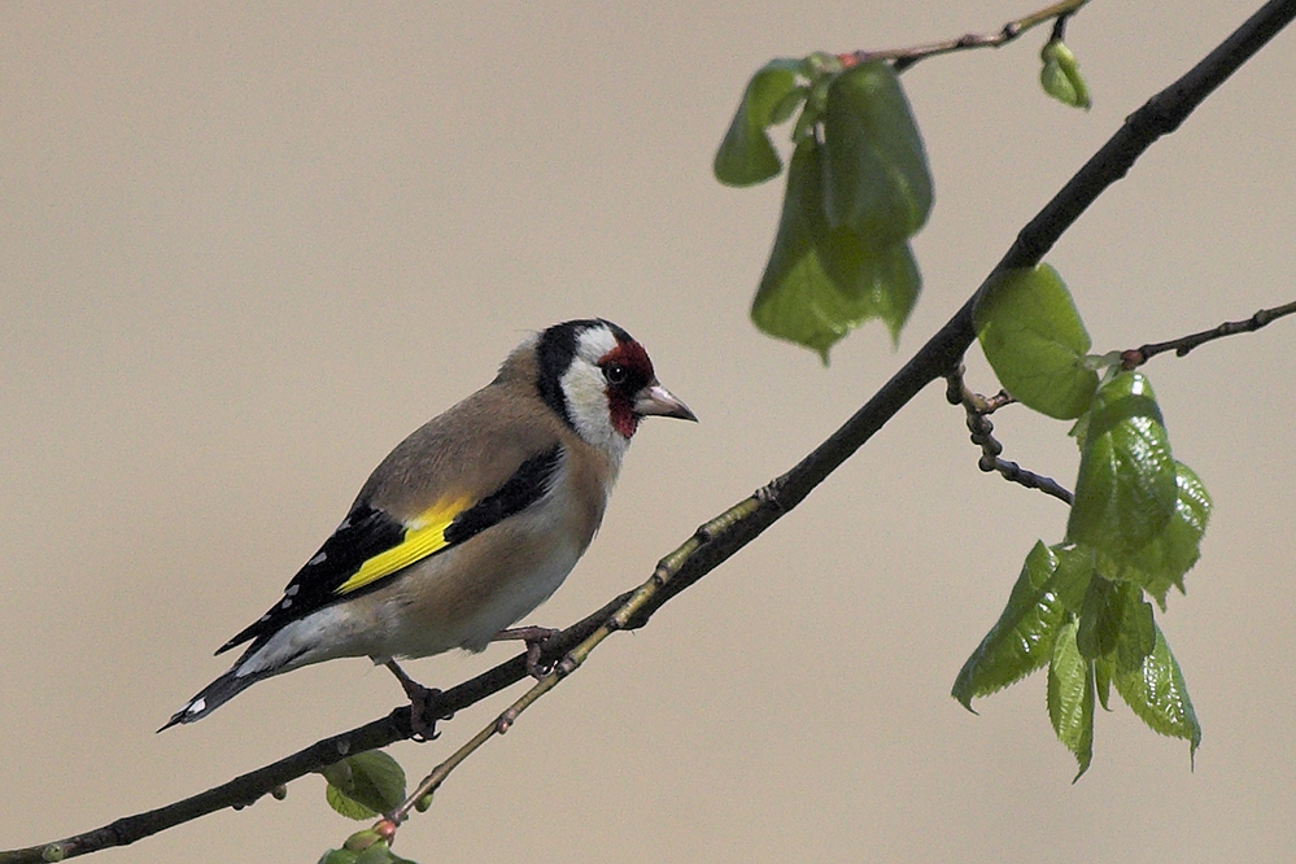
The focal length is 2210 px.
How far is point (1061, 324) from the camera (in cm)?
42.1
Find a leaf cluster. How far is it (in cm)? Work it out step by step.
Pixel: (1102, 526)
Edges: (1047, 265), (1086, 767)
Apparent size = √((1086 - 1047)² + (767 - 265)²) = 504 px
Physical size ≈ 9.6 cm
Distance from the camera = focal length · physical size / apparent size = 2210 · 9.6 / 504 = 42.1 cm
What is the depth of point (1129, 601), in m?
0.432
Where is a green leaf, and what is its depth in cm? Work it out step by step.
Pixel: (827, 270)
Edges: (793, 153), (850, 330)
Apparent size = √((850 - 793)² + (330 - 153)²) = 186 px
Physical size ≈ 3.3 cm
Distance from the camera = focal length · physical size / apparent size = 2210 · 3.3 / 186 = 39.2 cm
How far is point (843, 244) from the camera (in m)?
0.395
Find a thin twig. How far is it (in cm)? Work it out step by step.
Pixel: (989, 439)
Edges: (946, 375), (1067, 504)
Apparent size = √((1067 - 946)² + (504 - 375)²) = 177 px
Physical size ≈ 3.9 cm
Distance from the camera = focal length · physical size / apparent size = 2210 · 3.9 / 177 = 48.7 cm
